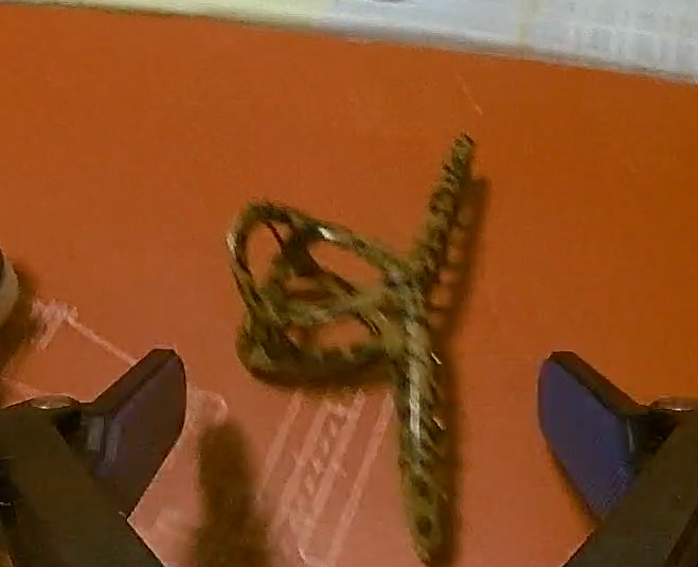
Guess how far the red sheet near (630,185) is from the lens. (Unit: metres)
roughly 0.21 m
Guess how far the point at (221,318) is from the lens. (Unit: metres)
roughly 0.20 m
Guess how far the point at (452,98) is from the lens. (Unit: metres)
roughly 0.24 m
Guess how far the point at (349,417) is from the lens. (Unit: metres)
roughly 0.18 m
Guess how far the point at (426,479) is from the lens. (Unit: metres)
roughly 0.16 m
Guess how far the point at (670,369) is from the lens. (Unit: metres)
roughly 0.18 m
